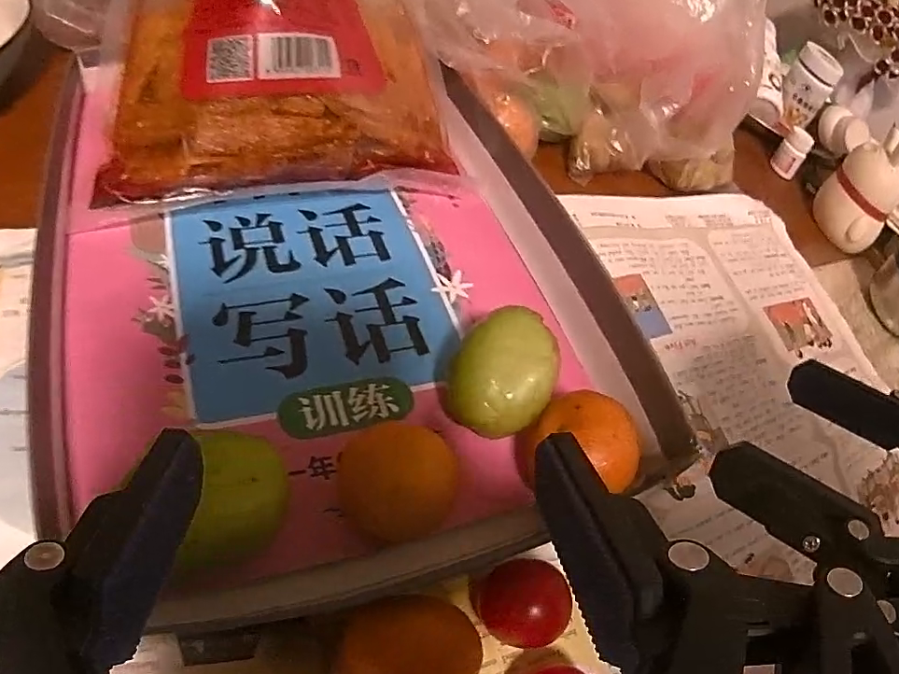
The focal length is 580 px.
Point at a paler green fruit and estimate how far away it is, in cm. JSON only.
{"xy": [506, 367], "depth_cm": 19.1}
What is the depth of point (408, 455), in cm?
16.9
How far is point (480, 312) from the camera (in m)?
0.251
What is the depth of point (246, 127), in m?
0.247
